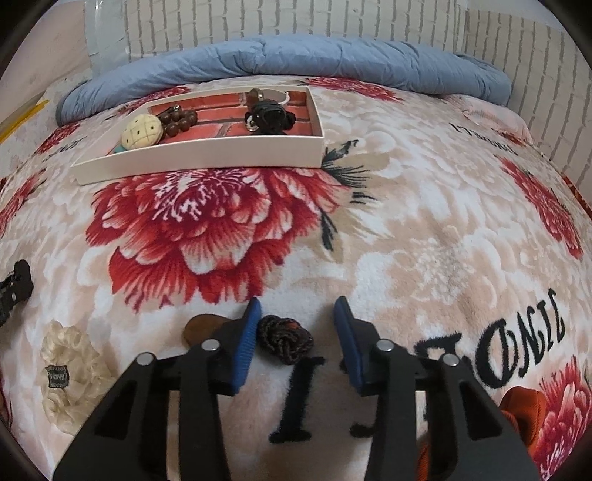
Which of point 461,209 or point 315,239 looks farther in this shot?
point 461,209

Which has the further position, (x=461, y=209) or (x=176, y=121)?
(x=176, y=121)

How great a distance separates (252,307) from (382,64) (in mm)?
791

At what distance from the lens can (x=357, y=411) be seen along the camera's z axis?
84mm

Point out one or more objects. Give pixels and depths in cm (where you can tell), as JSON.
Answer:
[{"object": "small dark braided hair tie", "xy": [285, 339]}, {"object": "tray", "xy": [199, 162], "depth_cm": 20.4}]

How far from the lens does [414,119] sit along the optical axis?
34.5 centimetres

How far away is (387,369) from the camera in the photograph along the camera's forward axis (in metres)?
0.061

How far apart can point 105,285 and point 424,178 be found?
12.20 inches

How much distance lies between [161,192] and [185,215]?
1.81 inches

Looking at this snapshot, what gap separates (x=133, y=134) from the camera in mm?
207

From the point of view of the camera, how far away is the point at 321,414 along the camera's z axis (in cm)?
8.4

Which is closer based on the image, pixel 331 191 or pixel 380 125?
pixel 331 191

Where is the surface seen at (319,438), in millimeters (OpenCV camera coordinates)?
(11, 90, 75)

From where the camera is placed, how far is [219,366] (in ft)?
0.215

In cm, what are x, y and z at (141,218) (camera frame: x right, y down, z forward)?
(-13.5, -2.1, 16.4)

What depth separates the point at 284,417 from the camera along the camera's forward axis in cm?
8.2

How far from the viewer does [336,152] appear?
0.242 metres

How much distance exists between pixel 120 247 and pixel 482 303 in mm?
280
